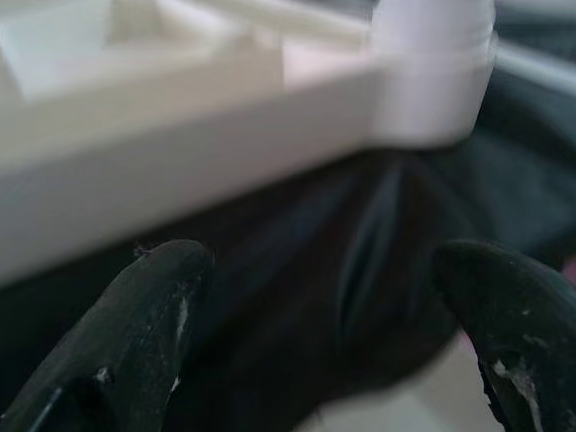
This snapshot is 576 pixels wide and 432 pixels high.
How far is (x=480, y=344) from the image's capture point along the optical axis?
3.09 inches

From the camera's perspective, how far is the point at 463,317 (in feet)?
0.284

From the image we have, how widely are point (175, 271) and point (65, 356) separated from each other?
25 mm

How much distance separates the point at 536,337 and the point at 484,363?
0.015 metres

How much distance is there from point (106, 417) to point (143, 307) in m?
0.017

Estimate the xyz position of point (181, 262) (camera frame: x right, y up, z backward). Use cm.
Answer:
(-2.2, -1.0, -8.3)

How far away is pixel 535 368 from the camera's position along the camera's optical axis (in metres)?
0.066

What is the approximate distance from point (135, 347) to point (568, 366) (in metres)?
0.067

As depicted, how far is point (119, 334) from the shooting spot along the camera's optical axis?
0.062 metres

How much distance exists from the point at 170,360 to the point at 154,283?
0.048ft

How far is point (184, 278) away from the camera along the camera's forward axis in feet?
0.268

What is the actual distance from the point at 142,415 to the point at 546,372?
0.216 ft

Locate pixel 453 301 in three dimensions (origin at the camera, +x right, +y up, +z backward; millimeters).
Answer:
(37, -19, -89)

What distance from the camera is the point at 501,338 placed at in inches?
2.88

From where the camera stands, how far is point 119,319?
0.064 m

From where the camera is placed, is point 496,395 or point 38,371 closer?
point 38,371

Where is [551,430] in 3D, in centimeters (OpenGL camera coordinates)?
(4.0, -3.3, -6.1)

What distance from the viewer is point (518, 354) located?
6.9 centimetres

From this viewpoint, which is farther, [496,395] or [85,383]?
[496,395]

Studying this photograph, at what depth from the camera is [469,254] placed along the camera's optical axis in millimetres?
85
